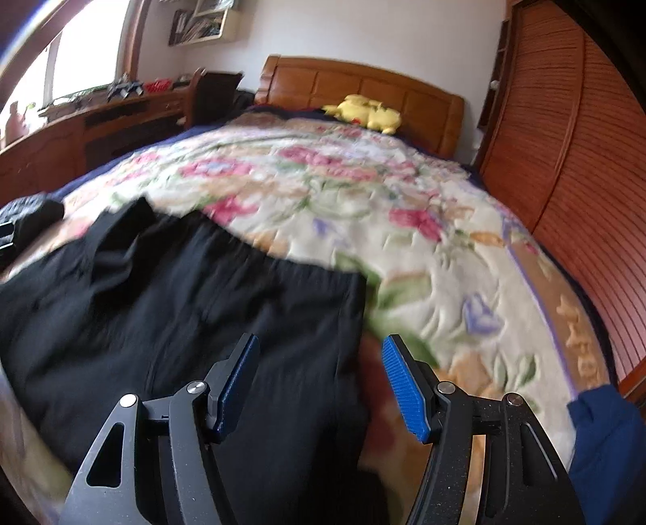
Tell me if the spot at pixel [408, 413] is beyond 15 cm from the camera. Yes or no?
No.

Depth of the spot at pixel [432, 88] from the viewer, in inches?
It's 50.5 in away.

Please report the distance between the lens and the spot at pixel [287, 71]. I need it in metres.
Approximately 1.380 m.

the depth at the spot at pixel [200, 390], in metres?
0.068 m from the camera.

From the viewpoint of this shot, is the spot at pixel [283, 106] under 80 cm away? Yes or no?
No.

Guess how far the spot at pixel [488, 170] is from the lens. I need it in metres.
I'd estimate 1.130 m.

